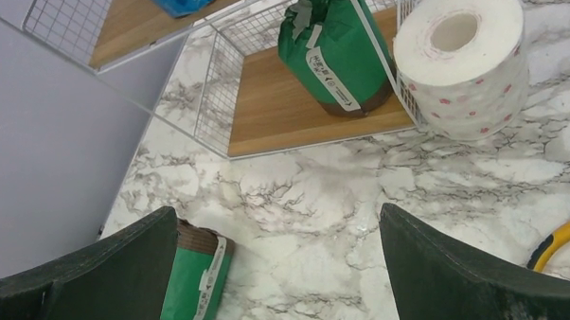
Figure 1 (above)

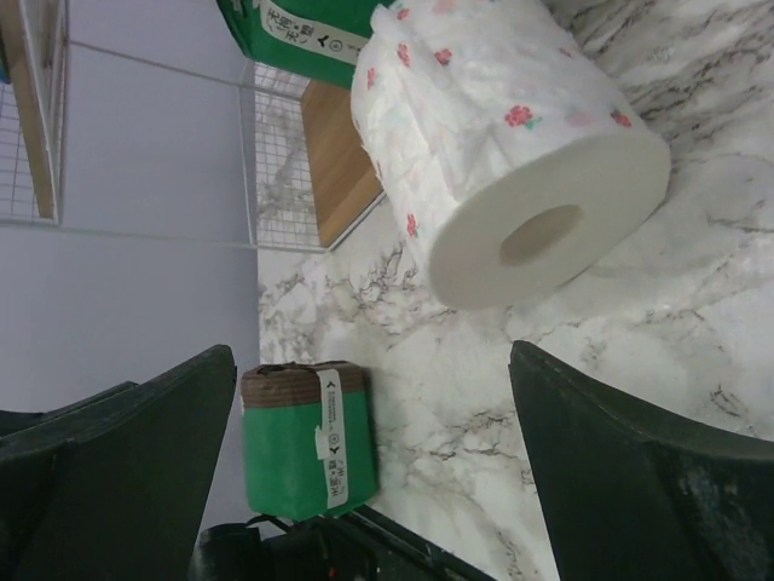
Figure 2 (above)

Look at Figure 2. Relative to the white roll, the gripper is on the left.
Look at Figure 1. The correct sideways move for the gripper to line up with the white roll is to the right.
